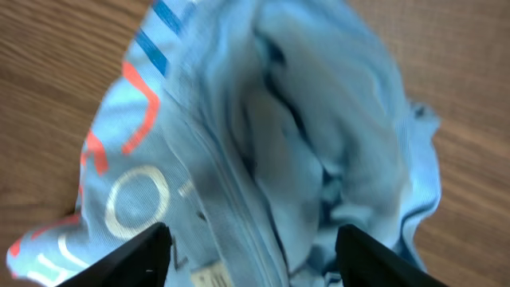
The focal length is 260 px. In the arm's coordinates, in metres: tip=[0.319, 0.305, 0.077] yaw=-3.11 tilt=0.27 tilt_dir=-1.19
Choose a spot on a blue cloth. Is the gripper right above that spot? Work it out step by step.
Blue cloth: pixel (257, 146)
Going straight down, the gripper lands at: (255, 220)
Error right in the image ≈ 0.000 m
Error up in the image ≈ 0.029 m
Image right, in the arm's axes = (cos(yaw), sin(yaw)) = (cos(-3.11), sin(-3.11)) = (-1.000, -0.032)
Image up, in the arm's axes = (-sin(yaw), cos(yaw)) = (0.032, -1.000)
Move = error right * image right + error up * image up = 0.000 * (-1.000, -0.032) + 0.029 * (0.032, -1.000) = (0.001, -0.029) m
Goal = tip + move = (0.319, 0.305) + (0.001, -0.029) = (0.320, 0.276) m
Length of the move = sqrt(0.001^2 + (-0.029)^2) = 0.029 m
Lined up (within 0.02 m)? 0.029 >= 0.02, so no
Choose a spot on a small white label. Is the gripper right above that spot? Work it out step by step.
Small white label: pixel (209, 275)
Going straight down, the gripper lands at: (255, 220)
Error right in the image ≈ -0.020 m
Error up in the image ≈ -0.025 m
Image right, in the arm's axes = (cos(yaw), sin(yaw)) = (cos(-3.11), sin(-3.11)) = (-1.000, -0.032)
Image up, in the arm's axes = (-sin(yaw), cos(yaw)) = (0.032, -1.000)
Move = error right * image right + error up * image up = -0.020 * (-1.000, -0.032) + (-0.025) * (0.032, -1.000) = (0.019, 0.026) m
Goal = tip + move = (0.319, 0.305) + (0.019, 0.026) = (0.338, 0.331) m
Length of the move = sqrt(0.019^2 + 0.026^2) = 0.032 m
Lined up (within 0.02 m)? 0.032 >= 0.02, so no
